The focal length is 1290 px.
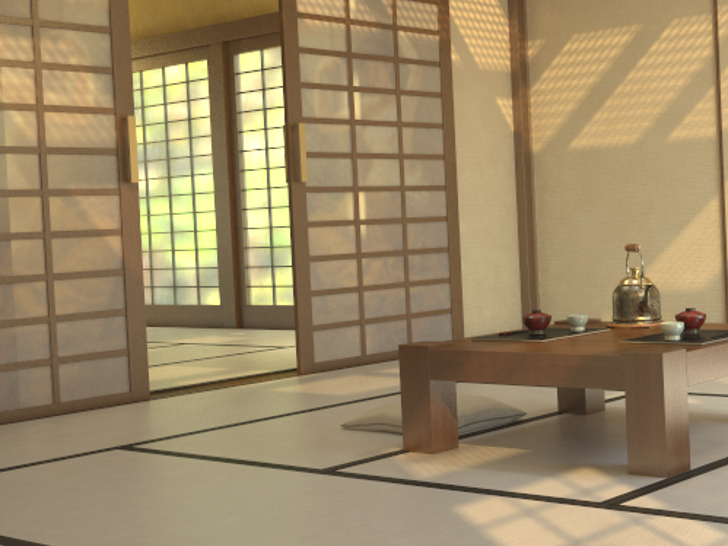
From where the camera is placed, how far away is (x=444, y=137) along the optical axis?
756 centimetres

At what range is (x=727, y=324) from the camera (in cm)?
443

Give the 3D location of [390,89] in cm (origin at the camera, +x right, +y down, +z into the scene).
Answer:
(15, -102, 724)

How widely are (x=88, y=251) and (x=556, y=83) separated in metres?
3.47

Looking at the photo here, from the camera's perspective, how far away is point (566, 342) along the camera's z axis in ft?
13.5

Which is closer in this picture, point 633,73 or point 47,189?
point 47,189

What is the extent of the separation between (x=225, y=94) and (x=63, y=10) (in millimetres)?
4440

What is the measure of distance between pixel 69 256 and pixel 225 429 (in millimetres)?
1294

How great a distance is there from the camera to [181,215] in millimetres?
10742

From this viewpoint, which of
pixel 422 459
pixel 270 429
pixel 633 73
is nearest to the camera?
pixel 422 459

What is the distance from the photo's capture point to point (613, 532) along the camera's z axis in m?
2.99

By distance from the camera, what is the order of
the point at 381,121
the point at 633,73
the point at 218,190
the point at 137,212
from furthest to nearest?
the point at 218,190 → the point at 633,73 → the point at 381,121 → the point at 137,212

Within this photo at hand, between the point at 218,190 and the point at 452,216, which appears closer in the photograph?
the point at 452,216

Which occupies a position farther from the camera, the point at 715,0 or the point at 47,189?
the point at 715,0

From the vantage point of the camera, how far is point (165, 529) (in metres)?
3.34

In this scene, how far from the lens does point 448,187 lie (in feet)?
24.9

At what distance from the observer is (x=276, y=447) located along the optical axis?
4.49 m

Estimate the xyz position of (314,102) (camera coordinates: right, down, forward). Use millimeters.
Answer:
(-255, -890, 6829)

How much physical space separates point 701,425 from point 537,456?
0.73m

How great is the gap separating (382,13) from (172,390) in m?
2.39

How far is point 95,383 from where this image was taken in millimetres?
5864

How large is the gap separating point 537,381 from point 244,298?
6537 mm

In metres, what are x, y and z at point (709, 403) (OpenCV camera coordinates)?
(1.33, 0.50, 4.88)
